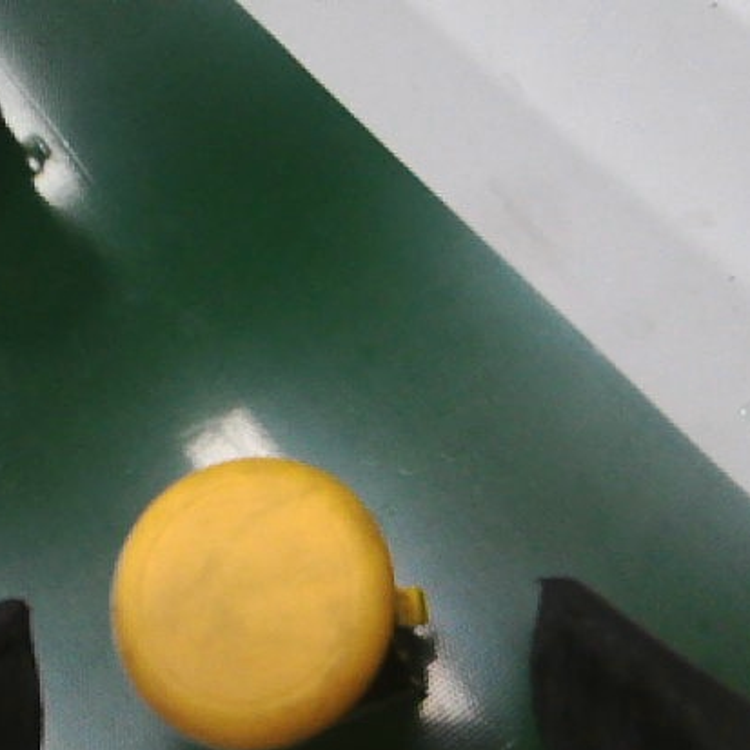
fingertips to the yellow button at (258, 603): 1 centimetre
